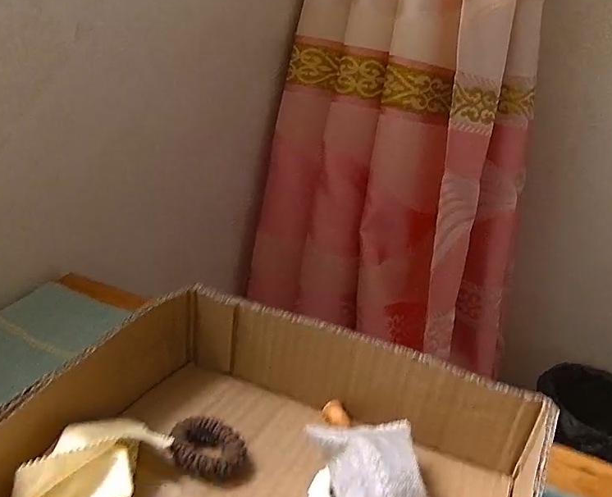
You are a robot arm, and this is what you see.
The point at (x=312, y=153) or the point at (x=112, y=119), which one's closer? the point at (x=112, y=119)
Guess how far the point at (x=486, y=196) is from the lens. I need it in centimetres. 88.0 centimetres
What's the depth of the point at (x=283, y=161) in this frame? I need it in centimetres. 84.5 centimetres
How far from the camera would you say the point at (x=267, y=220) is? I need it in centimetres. 87.1 centimetres
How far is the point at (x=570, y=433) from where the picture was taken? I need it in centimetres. 93.7 centimetres
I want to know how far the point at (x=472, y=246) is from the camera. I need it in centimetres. 90.6 centimetres
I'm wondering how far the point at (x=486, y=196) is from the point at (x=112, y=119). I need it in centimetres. 54.9 centimetres
